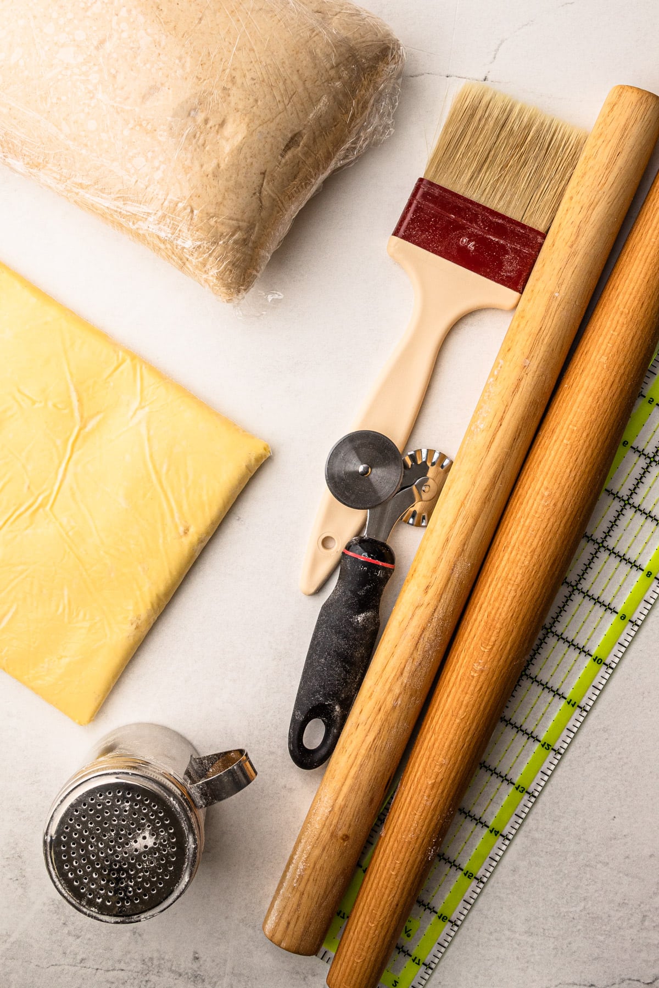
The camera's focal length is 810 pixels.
Determine whether the black rubber handle near <340, 648> is narrower than 3 inches. -> Yes.
For my lab report, what is the width of the wide pastry brush near <458, 261>? Use a full sentence. -> To grasp the wide pastry brush near <458, 261>, the gripper must open about 2.8 inches.
For a two-finger grasp, how wide is the pastry brush bristle? Use a full sentence. -> Edge to edge, the pastry brush bristle spans 2.6 inches.
What is the maximum extent of the black rubber handle near <340, 648>? Use a full sentence. -> Judging from the image, the black rubber handle near <340, 648> is about 4.6 inches long.
